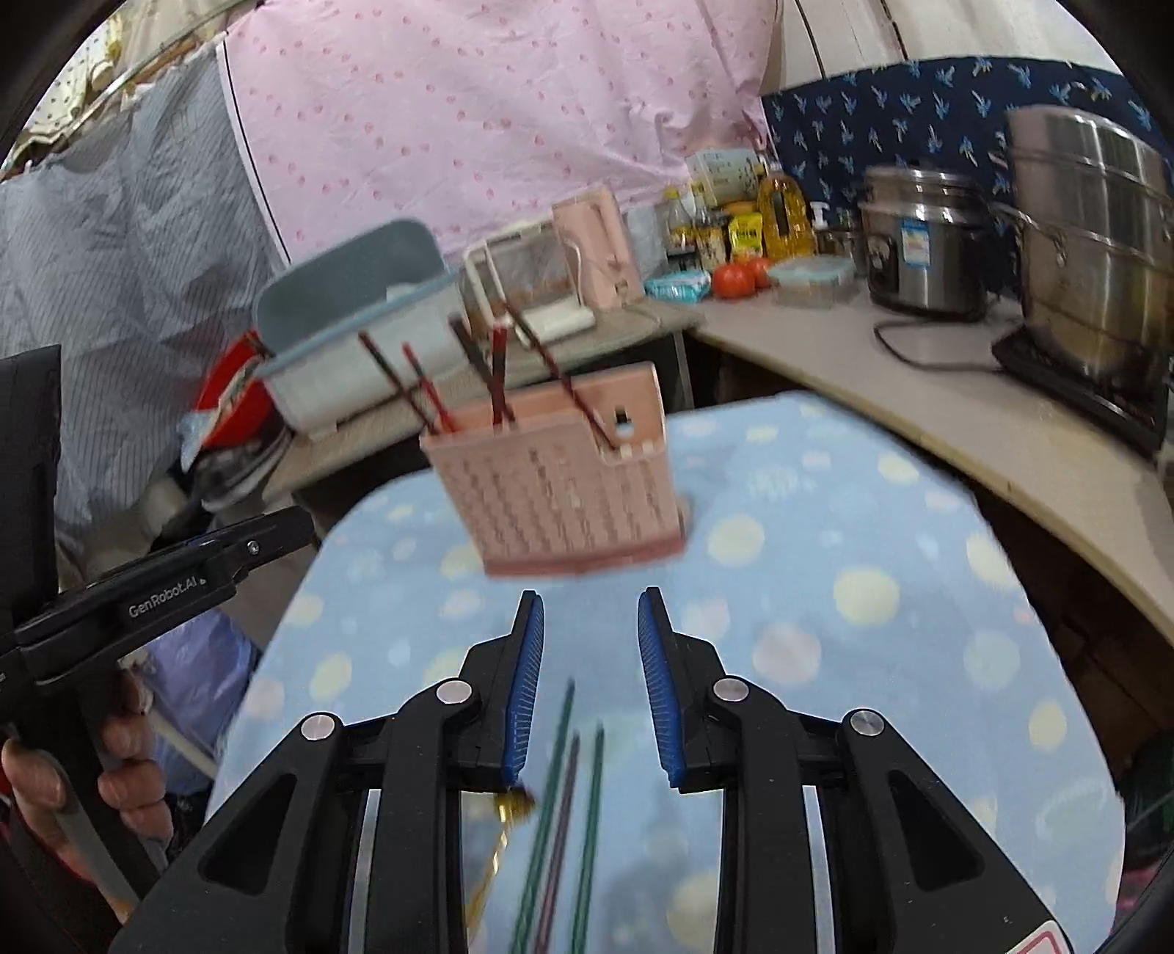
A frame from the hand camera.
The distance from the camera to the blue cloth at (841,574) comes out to 12.1 in.
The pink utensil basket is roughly 7.0 in across.
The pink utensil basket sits 13.9 in from the camera.
